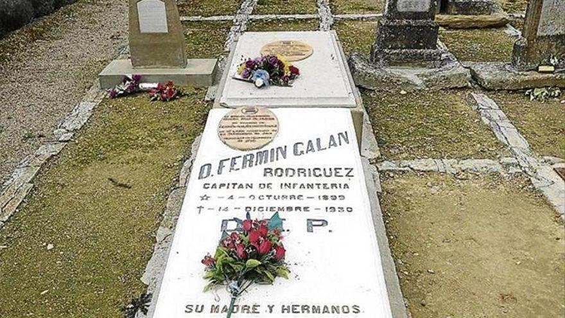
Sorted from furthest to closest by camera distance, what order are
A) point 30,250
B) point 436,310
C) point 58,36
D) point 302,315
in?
point 58,36 → point 30,250 → point 436,310 → point 302,315

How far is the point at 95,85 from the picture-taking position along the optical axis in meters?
6.10

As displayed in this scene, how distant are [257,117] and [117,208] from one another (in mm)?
1171

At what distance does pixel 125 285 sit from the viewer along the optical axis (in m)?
3.16

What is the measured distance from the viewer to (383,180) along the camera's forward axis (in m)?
4.14

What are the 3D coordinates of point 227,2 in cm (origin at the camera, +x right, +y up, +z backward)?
(-92, 260, -941)

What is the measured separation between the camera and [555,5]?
5414 millimetres

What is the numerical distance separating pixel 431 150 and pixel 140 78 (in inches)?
120

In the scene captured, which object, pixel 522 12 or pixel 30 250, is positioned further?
pixel 522 12

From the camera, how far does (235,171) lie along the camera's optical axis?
10.5 feet

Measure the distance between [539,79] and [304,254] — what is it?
404 cm

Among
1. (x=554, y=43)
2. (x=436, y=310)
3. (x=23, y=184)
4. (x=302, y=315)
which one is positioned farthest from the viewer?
(x=554, y=43)

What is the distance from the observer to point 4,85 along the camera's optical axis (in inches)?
245

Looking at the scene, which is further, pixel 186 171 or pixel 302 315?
pixel 186 171

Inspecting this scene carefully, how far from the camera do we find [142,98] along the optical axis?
18.7ft

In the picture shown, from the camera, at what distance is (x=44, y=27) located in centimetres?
846

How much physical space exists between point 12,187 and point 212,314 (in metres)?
2.62

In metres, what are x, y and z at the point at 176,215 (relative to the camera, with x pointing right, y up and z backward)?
(-0.70, -0.38, -3.76)

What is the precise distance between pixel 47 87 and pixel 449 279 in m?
4.83

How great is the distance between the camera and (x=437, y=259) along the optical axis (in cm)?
331

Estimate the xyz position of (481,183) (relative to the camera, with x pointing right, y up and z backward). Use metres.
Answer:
(1.43, -0.18, -4.07)

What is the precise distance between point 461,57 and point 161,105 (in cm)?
353

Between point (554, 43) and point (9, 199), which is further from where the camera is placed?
point (554, 43)
